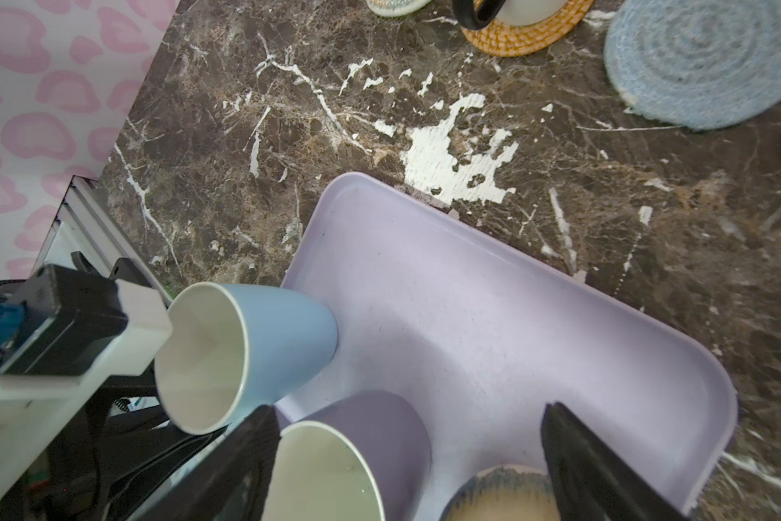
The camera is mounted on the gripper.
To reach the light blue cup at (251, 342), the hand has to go left.
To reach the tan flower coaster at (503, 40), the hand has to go right.
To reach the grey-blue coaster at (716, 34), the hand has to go right.
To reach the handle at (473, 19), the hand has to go right.
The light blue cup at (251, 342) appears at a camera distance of seven inches.
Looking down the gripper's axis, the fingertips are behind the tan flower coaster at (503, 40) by nine inches.
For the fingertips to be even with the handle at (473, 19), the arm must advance seven inches.
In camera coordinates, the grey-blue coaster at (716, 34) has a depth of eight inches.
